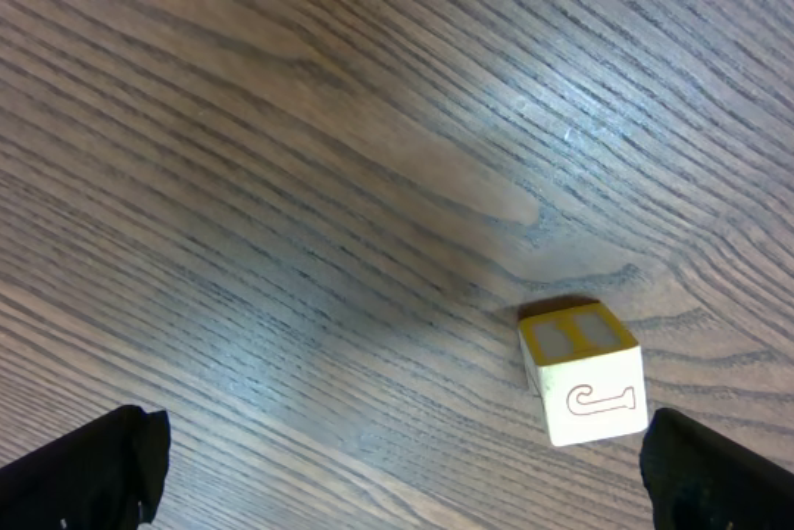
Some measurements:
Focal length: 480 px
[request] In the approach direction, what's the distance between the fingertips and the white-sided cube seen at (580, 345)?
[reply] Approximately 0.048m.
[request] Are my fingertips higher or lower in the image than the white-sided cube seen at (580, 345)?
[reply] The fingertips are lower in the image.
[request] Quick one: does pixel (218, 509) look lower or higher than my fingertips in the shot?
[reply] Pixel (218, 509) is lower in the shot.
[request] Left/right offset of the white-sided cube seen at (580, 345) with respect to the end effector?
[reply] That's 0.059m to the right.
